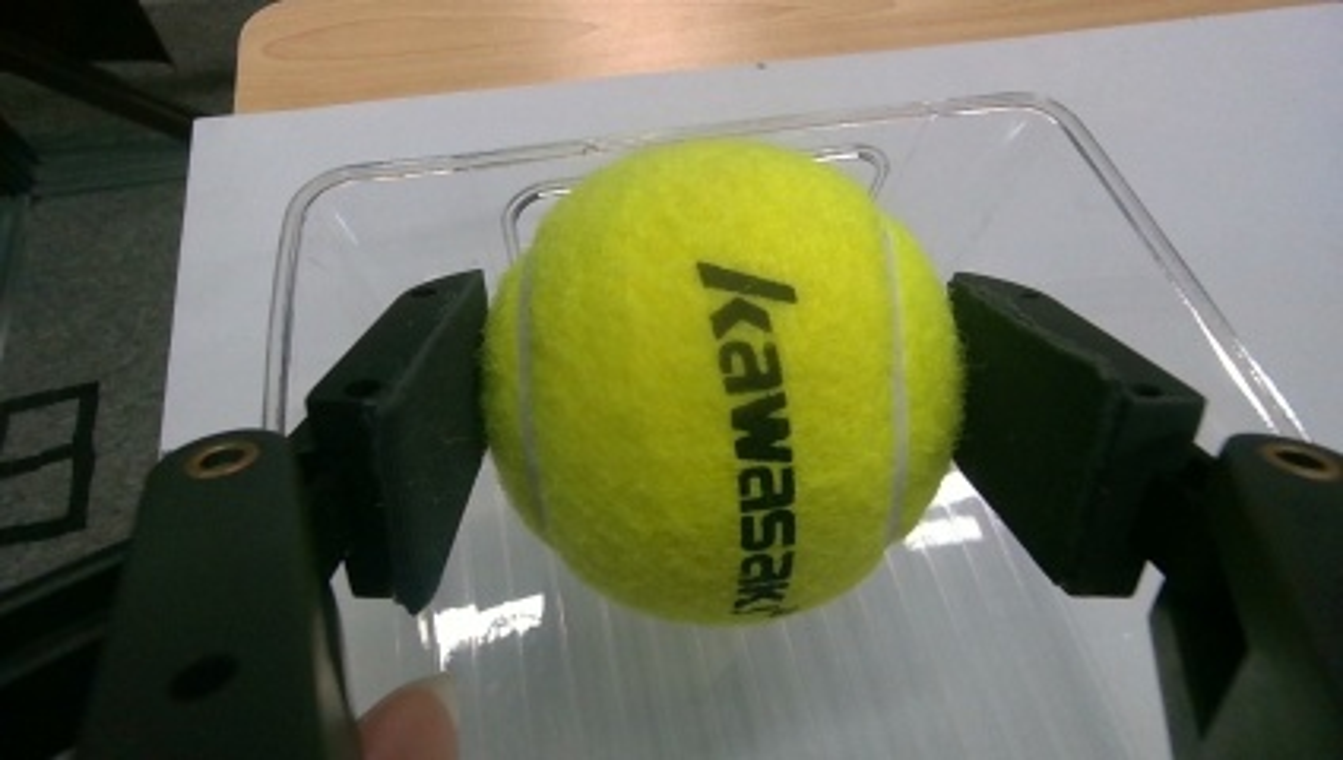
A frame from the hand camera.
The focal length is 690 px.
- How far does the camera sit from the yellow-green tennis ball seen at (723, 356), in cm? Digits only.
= 6.2
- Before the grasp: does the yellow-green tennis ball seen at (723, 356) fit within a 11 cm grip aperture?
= yes
